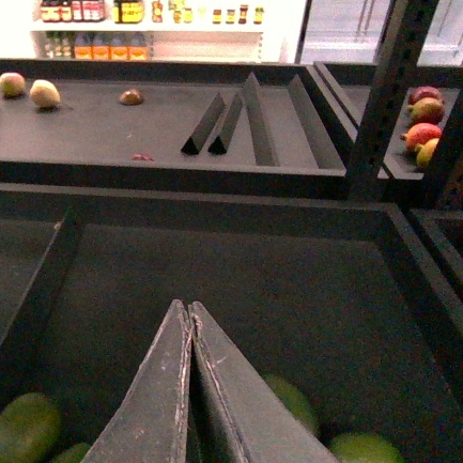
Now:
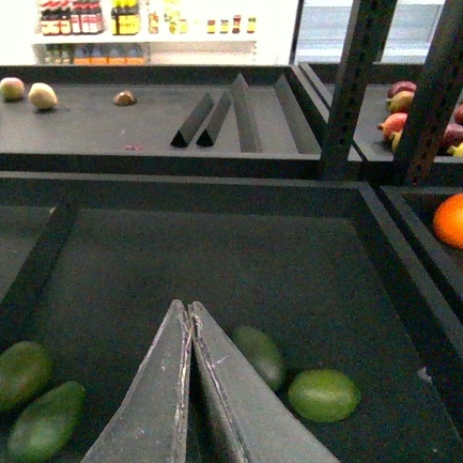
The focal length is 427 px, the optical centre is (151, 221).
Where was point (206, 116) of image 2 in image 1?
[218, 119]
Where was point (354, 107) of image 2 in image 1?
[388, 126]
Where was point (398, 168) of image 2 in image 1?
[428, 188]
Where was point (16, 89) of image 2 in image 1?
[16, 85]
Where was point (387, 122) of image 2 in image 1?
[411, 132]
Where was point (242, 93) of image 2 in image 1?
[255, 95]
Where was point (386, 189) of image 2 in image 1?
[417, 213]
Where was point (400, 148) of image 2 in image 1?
[431, 167]
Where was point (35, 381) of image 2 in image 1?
[41, 440]
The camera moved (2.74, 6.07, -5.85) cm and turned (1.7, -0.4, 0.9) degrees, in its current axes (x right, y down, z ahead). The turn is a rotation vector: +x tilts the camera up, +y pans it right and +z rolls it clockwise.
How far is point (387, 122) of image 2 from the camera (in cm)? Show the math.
Match in image 1: (411, 132)
Lens distortion: small
Without the rotation = (411, 132) rotated by (-1.7, 0.4, -0.9) degrees = (412, 141)
Parallax in x = 412 - 387 = 25 px
Pixels from centre = 412 - 151 = 261 px
Depth = (focal length · move right - pixels from centre · move ahead) / parallax = (427 · 2.74 - 261 · (-5.85)) / 25 = (1169.98 - (-1526.85)) / 25 = 2696.83 / 25 = 107.9 cm
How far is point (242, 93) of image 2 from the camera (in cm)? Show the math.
Match in image 1: (255, 95)
Lens distortion: small
Without the rotation = (255, 95) rotated by (-1.7, 0.4, -0.9) degrees = (255, 107)
Parallax in y = 107 - 93 = 14 px
Pixels from centre = 107 - 221 = -114 px
Depth = (focal length · move down - pixels from centre · move ahead) / parallax = (427 · 6.07 - (-114) · (-5.85)) / 14 = (2591.89 - 666.9) / 14 = 1924.99 / 14 = 137.5 cm
